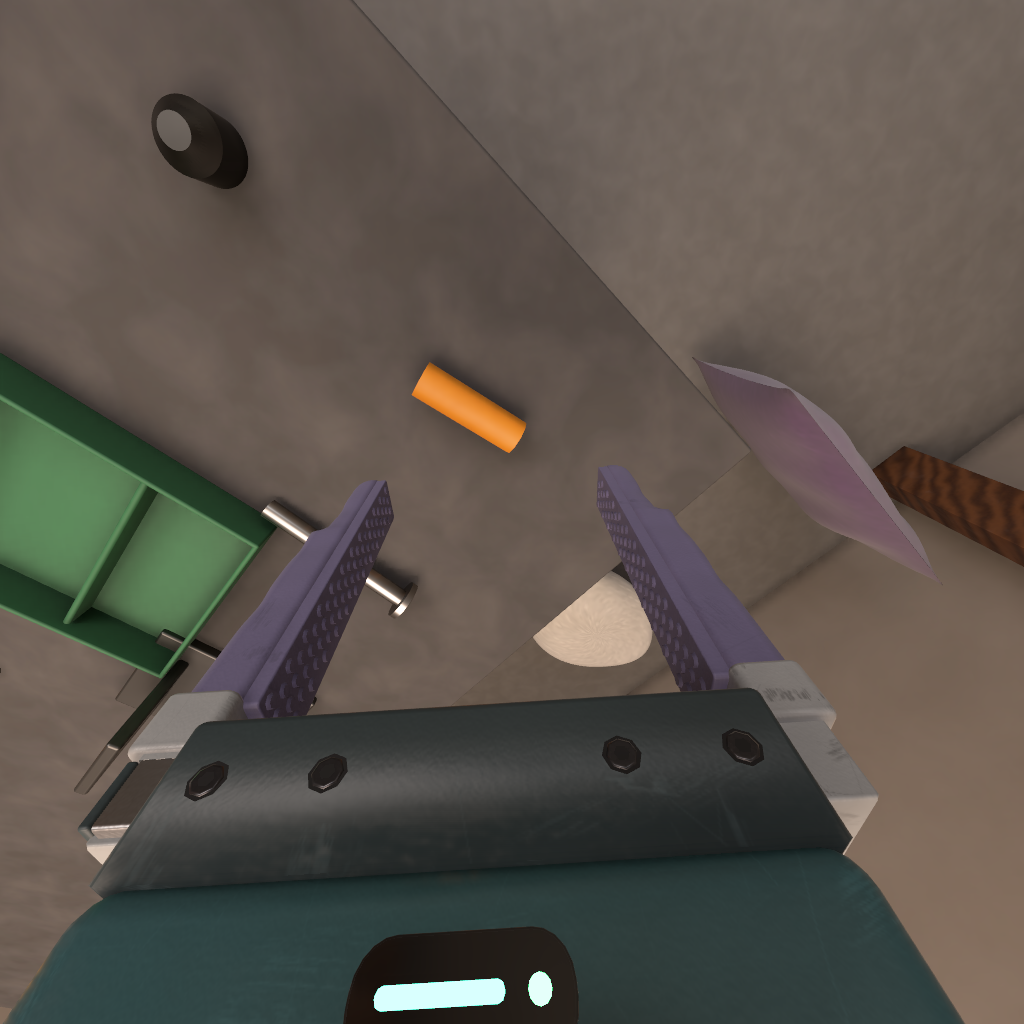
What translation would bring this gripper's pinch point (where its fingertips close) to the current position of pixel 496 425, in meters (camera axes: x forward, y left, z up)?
(0.059, 0.001, 0.038)

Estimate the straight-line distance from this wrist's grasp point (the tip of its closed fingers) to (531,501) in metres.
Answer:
0.104

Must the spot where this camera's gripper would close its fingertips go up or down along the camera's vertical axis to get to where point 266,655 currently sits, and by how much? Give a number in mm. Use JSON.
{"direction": "down", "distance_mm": 36}

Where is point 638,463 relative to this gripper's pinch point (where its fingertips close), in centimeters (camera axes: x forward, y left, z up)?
(9.3, -8.5, 2.2)

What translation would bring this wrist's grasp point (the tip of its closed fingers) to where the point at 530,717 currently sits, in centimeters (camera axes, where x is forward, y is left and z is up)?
(-10.9, -1.0, -3.6)

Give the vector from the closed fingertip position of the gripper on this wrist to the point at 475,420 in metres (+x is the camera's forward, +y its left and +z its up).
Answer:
(0.057, 0.012, 0.041)

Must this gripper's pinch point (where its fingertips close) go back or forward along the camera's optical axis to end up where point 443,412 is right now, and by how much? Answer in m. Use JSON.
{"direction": "forward", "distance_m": 0.058}

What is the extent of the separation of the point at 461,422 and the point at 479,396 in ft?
0.055

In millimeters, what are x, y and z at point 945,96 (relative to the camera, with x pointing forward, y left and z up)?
(788, -802, 768)

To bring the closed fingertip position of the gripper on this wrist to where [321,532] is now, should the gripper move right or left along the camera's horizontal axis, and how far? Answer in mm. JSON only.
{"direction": "left", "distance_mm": 50}

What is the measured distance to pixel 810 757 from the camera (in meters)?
0.062

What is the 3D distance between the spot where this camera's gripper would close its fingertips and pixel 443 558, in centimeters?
13.2

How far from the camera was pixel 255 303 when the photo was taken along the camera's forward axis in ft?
0.700

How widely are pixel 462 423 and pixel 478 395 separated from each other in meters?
0.017

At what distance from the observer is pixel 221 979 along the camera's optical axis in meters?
0.037

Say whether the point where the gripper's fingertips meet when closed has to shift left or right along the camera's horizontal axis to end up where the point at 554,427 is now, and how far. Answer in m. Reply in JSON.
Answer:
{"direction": "right", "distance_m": 0.032}

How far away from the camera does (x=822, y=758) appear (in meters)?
0.062

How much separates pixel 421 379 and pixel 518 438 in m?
0.058

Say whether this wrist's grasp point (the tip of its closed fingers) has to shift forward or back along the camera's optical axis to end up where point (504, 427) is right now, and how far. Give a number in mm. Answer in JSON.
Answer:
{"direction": "forward", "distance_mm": 60}

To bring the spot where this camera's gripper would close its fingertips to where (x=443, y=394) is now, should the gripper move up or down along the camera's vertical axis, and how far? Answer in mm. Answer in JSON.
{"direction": "up", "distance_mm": 52}
